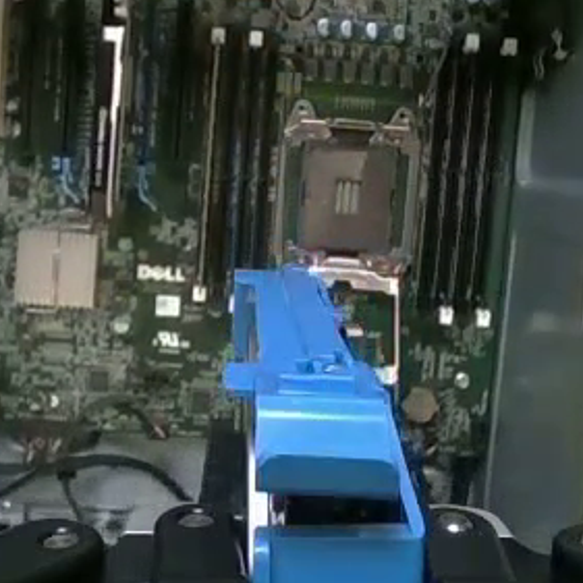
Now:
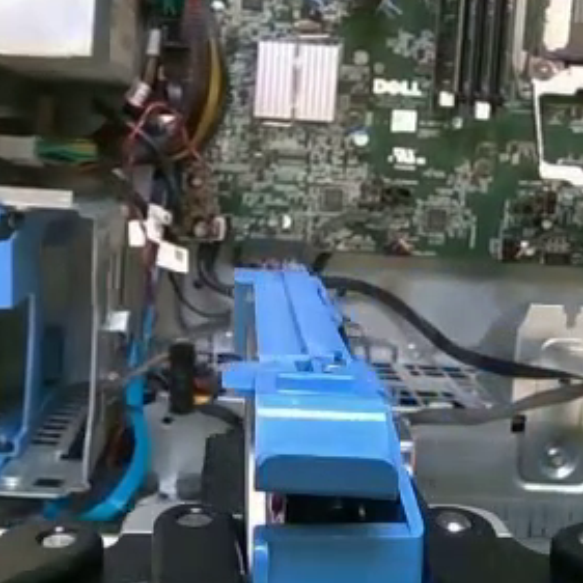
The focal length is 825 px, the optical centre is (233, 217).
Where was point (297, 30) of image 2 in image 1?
[63, 217]
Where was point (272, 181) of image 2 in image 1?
[40, 362]
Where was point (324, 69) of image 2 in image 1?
[83, 259]
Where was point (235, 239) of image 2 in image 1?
[4, 418]
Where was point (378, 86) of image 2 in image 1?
[142, 272]
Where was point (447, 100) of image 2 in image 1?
[199, 295]
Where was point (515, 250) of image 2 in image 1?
hidden
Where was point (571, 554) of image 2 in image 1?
on the gripper
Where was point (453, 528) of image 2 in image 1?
on the gripper
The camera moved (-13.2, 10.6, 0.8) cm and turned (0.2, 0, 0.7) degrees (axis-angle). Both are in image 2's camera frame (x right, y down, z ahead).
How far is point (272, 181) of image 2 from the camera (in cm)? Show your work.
Same point in image 1: (40, 362)
Lens distortion: small
Without the rotation = (40, 362) rotated by (-0.2, 0, -0.7) degrees = (42, 367)
Disparity in x = 42 - 272 = -230 px
Pixels from centre = 42 - 233 = -191 px
Depth = (focal length * move right - pixels from centre * move ahead) / disparity = (825 * (-13.2) - (-191) * 0.8) / (-230) = (-10890 - (-152.8)) / (-230) = -10737.2 / (-230) = 46.7 cm
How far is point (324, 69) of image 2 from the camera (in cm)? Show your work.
Same point in image 1: (83, 259)
Lens distortion: small
Without the rotation = (83, 259) rotated by (-0.2, 0, -0.7) degrees = (84, 264)
Disparity in x = 84 - 324 = -240 px
Pixels from centre = 84 - 233 = -149 px
Depth = (focal length * move right - pixels from centre * move ahead) / disparity = (825 * (-13.2) - (-149) * 0.8) / (-240) = (-10890 - (-119.2)) / (-240) = -10770.8 / (-240) = 44.9 cm
